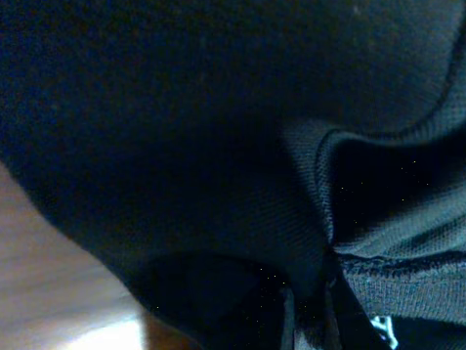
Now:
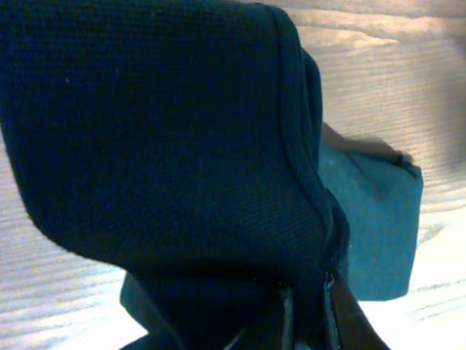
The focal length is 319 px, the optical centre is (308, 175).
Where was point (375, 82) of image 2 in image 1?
out of view
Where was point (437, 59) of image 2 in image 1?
out of view
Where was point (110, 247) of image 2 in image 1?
on the gripper
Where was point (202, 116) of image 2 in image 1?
moved
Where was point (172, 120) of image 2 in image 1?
moved
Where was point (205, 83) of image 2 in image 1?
moved
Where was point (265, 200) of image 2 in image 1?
moved
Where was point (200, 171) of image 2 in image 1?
moved
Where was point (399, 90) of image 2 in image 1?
out of view
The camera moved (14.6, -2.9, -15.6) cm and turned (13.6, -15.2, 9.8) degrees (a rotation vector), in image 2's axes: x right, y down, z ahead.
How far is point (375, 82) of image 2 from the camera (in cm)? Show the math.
Same point in image 1: out of view, so can't triangulate
Depth ≈ 28.1 cm
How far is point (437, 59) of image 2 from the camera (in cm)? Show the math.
Same point in image 1: out of view, so can't triangulate
Depth ≈ 29.6 cm
